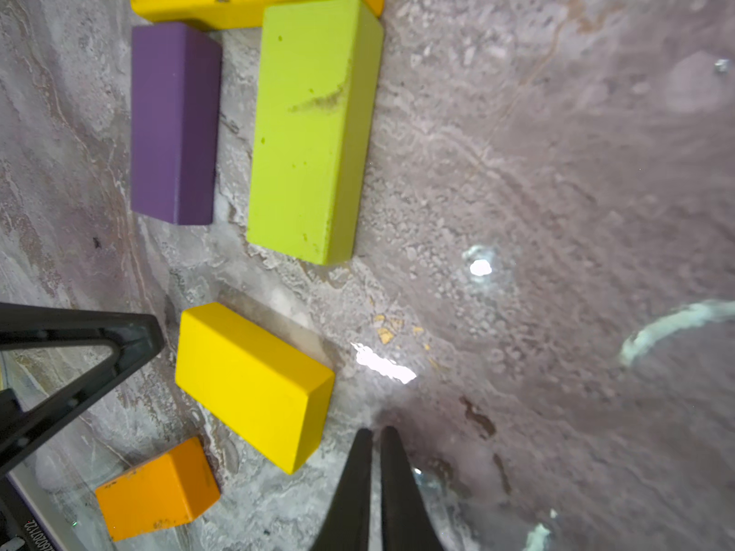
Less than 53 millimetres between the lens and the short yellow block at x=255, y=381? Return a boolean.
false
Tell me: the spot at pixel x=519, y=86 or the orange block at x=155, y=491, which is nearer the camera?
the spot at pixel x=519, y=86
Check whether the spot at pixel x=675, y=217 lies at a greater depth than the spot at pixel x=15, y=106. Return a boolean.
false
